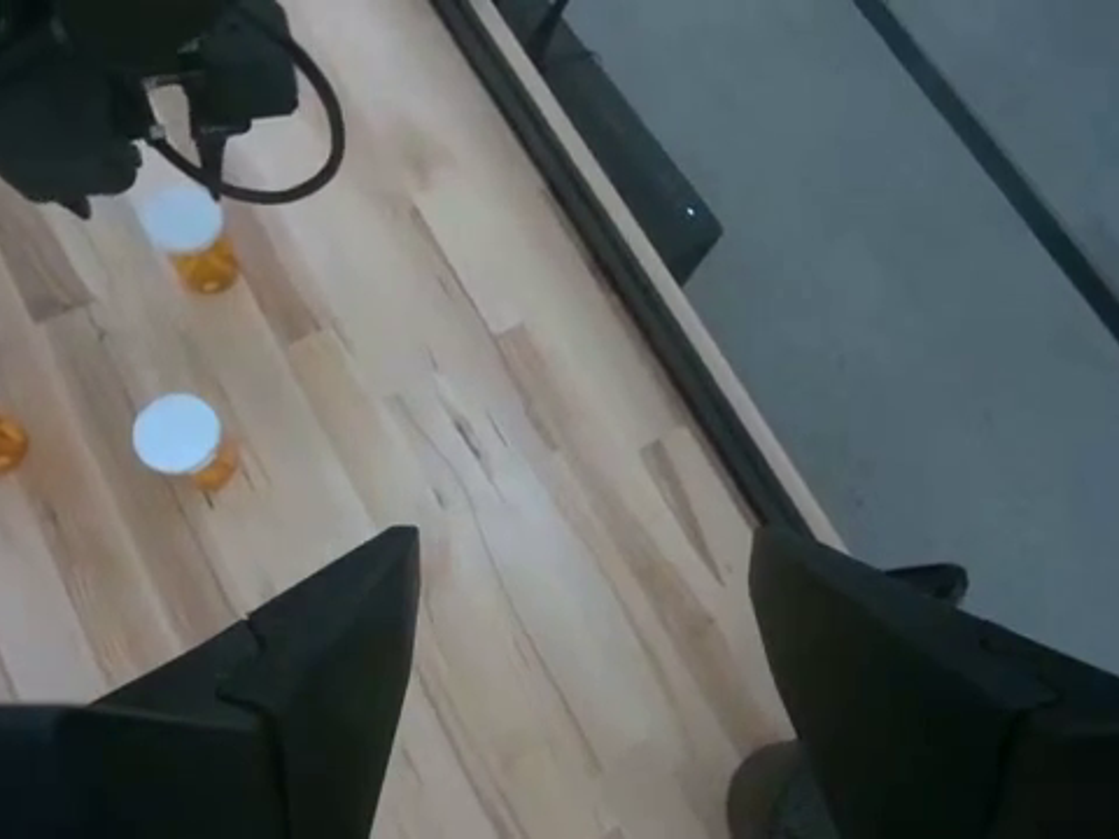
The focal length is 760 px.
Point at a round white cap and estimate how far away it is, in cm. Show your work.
Pixel: (178, 210)
Edges: (141, 220), (222, 220)
Apparent size = 222 - 141 = 81 px
Actual size ≈ 4.7 cm
Distance = focal length × actual size / apparent size = 760 × 4.7 / 81 = 44.1 cm
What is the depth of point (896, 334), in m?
1.560
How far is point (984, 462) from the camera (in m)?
1.502
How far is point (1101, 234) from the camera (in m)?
1.712
